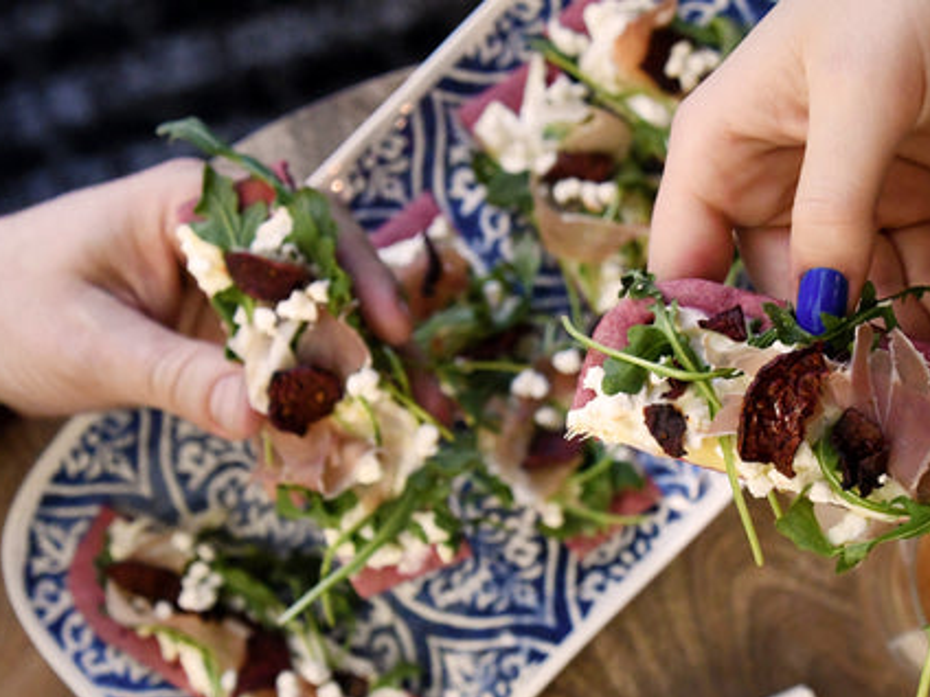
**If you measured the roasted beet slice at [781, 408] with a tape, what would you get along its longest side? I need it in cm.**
2.9

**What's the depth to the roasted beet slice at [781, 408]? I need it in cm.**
39.8

